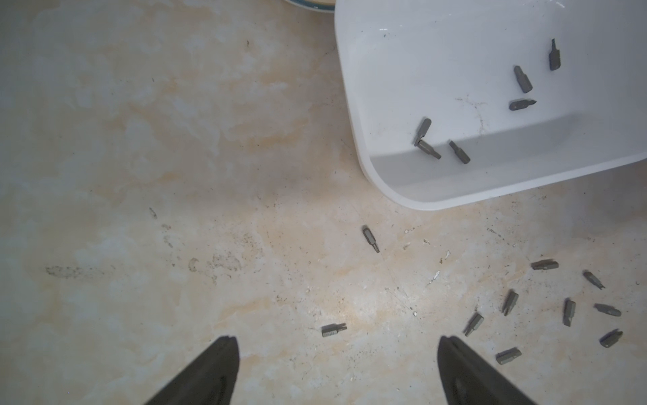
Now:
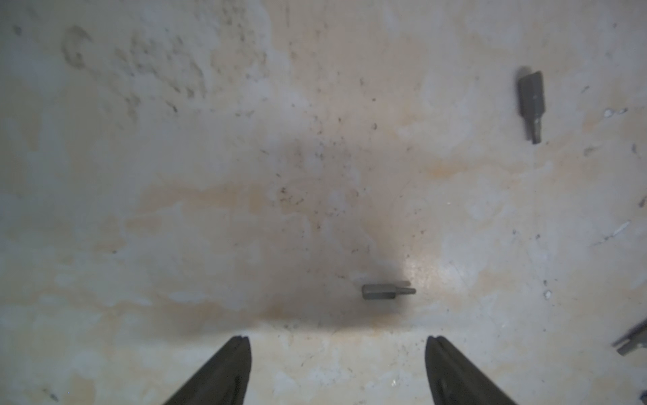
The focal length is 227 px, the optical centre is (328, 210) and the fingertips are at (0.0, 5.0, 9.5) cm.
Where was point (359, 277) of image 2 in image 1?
[320, 326]
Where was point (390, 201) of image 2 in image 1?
[324, 289]
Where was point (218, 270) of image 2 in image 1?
[255, 338]
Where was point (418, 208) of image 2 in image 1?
[337, 289]
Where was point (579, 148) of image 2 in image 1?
[400, 247]
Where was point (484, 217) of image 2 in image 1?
[369, 286]
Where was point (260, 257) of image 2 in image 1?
[272, 327]
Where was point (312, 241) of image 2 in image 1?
[294, 315]
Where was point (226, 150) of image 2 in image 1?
[252, 286]
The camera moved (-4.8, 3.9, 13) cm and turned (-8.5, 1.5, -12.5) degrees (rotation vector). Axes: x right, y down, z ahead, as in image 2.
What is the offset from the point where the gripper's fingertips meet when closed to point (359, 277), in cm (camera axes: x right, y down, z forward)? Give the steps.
In image 1: (320, 326)
Lens distortion: small
Corrected for the turn = (320, 326) rotated by (8.5, -1.5, 12.5) degrees = (295, 282)
Disparity in x = 295 - 359 = -64 px
Pixels from centre = 295 - 328 = -33 px
Depth = (focal length · move right - pixels from centre · move ahead) / disparity = (227 · (-4.8) - (-33) · 13) / (-64) = (-1089.6 - (-429)) / (-64) = -660.6 / (-64) = 10.3 cm
Right of the camera ≈ 1.4 cm
Down from the camera ≈ 2.8 cm
Offset = (right, down, depth) - fingertips = (1.4, 2.8, 10.3) - (0.0, 5.0, 9.5) = (1.4, -2.2, 0.8) cm
Is that point where the fingertips would close? no
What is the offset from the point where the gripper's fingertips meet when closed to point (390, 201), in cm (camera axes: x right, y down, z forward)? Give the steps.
In image 1: (324, 289)
Lens distortion: small
Corrected for the turn = (324, 289) rotated by (8.5, -1.5, 12.5) degrees = (306, 250)
Disparity in x = 306 - 390 = -84 px
Pixels from centre = 306 - 328 = -22 px
Depth = (focal length · move right - pixels from centre · move ahead) / disparity = (227 · (-4.8) - (-22) · 13) / (-84) = (-1089.6 - (-286)) / (-84) = -803.6 / (-84) = 9.6 cm
Right of the camera = (x - centre x) · depth / focal length = (390 - 328) · 9.6 / 227 = 2.6 cm
Down from the camera = (y - centre y) · depth / focal length = (201 - 210) · 9.6 / 227 = -0.4 cm
Offset = (right, down, depth) - fingertips = (2.6, -0.4, 9.6) - (0.0, 5.0, 9.5) = (2.6, -5.4, 0.1) cm
Is that point where the fingertips would close? no
